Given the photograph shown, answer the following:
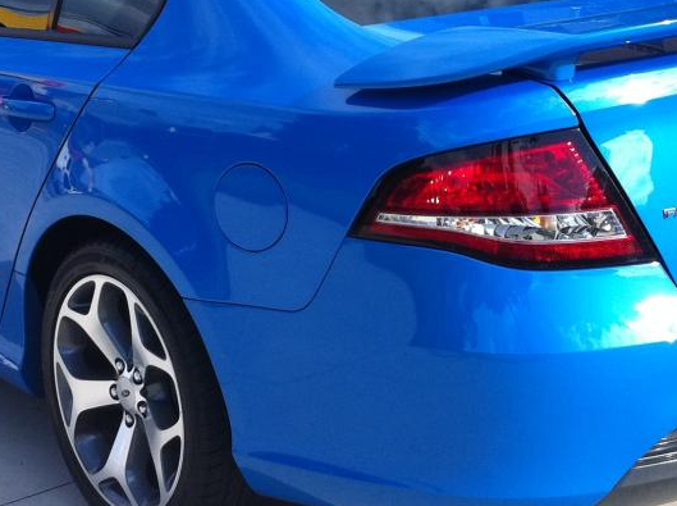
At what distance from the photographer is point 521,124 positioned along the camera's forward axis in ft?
9.04

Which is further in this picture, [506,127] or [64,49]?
[64,49]

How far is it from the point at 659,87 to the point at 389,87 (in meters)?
0.49

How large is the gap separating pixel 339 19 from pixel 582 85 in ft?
1.93

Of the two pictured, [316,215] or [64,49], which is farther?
[64,49]

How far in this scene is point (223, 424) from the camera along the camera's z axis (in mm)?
3366

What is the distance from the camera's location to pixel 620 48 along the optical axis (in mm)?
2896

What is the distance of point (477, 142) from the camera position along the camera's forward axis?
2767 millimetres

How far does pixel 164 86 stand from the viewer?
10.9 feet

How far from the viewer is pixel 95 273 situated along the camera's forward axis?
11.7 ft

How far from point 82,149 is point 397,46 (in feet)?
2.84

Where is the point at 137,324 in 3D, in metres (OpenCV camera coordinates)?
(-0.44, 0.16, 3.47)

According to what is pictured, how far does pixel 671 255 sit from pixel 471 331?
0.40 m

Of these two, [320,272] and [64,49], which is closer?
[320,272]

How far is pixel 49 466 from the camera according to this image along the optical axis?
4.21 metres

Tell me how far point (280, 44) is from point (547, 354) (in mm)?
857

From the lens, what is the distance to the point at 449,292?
2.80m

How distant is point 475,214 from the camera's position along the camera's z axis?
110 inches

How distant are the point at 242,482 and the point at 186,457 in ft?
0.47

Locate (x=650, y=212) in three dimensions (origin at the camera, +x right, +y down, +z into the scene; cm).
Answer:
(56, -7, 283)

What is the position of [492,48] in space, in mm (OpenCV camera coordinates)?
(277, -370, 2814)
